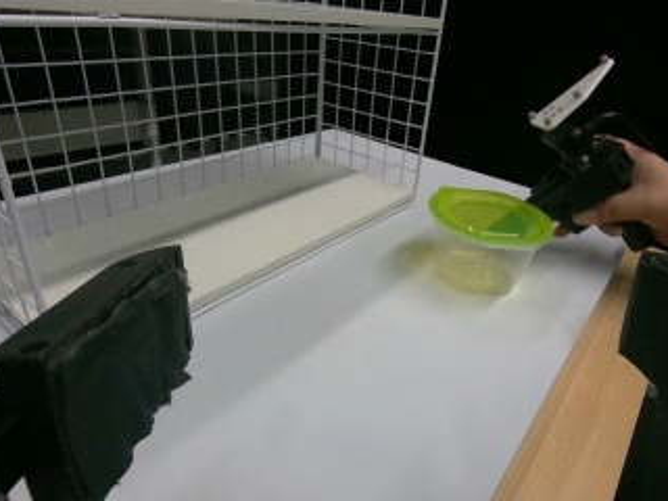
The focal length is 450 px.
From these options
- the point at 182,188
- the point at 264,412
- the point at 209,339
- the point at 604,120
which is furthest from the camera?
the point at 182,188

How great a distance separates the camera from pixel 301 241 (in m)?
0.413

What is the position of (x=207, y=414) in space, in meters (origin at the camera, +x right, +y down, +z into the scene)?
(-0.070, 0.091, 0.256)

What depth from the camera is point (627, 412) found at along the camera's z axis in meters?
0.298

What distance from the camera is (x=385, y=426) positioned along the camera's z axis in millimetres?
256

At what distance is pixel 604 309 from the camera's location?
1.310 ft

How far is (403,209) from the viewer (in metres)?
0.521

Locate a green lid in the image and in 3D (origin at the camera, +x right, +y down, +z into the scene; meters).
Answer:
(489,216), at (0.147, -0.032, 0.419)

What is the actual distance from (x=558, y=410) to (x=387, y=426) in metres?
0.130

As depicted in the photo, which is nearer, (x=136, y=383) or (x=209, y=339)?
(x=136, y=383)

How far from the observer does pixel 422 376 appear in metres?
0.292

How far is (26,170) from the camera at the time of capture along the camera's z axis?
0.509m

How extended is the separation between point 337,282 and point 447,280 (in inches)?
3.79

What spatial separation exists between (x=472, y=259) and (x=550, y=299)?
0.084 meters

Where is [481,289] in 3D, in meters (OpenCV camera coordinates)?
(0.125, 0.033, 0.376)

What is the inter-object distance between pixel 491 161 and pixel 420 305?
59.3cm

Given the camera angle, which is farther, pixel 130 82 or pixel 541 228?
pixel 130 82

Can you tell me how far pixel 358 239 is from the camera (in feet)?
1.479
